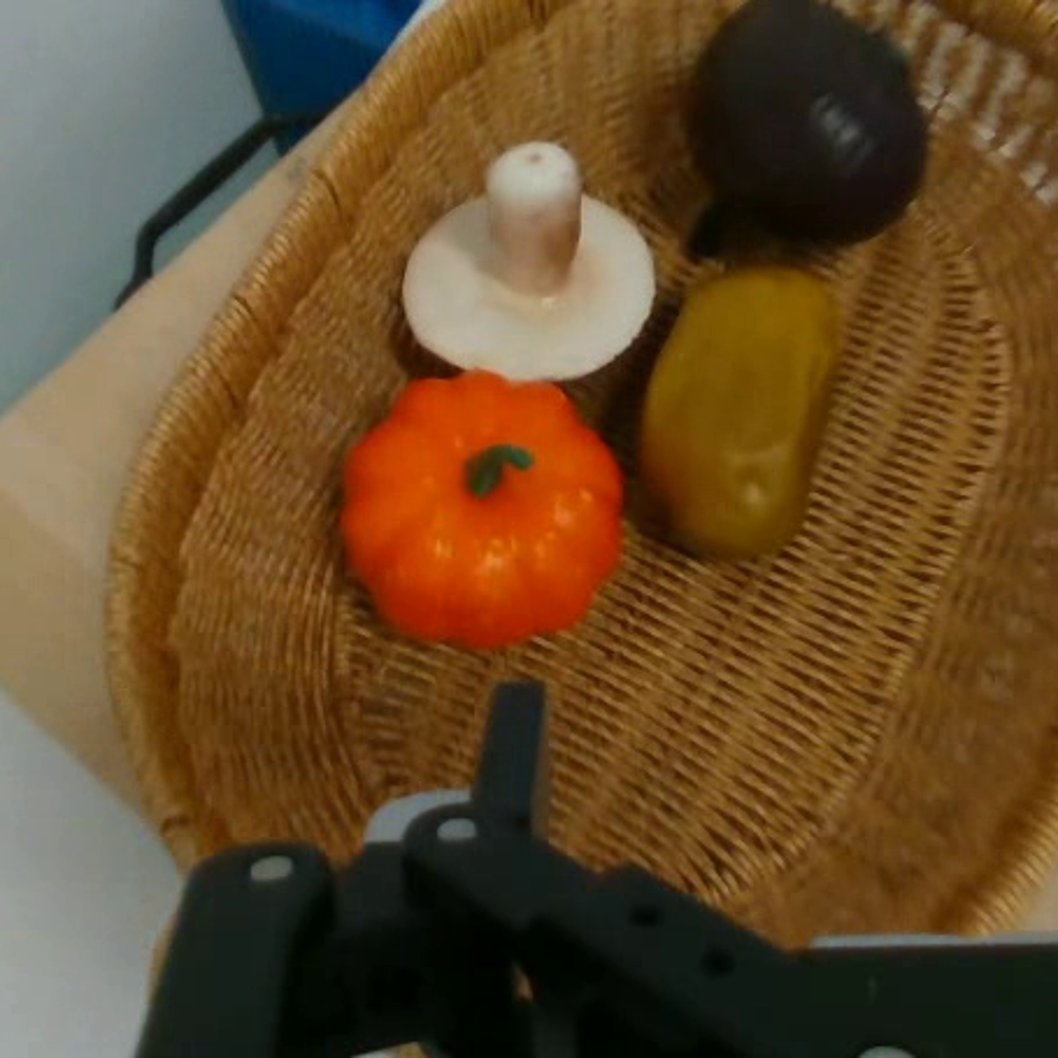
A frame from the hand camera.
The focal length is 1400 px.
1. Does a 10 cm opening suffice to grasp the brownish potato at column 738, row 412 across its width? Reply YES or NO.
YES
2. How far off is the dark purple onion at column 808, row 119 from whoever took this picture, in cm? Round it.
Depth: 42 cm.
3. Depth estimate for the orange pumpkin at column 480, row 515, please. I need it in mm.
I'd estimate 393 mm.
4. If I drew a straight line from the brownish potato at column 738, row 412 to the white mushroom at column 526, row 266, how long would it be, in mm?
Approximately 78 mm.
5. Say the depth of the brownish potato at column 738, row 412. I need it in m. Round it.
Around 0.41 m.
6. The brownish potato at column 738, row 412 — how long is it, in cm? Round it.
around 9 cm
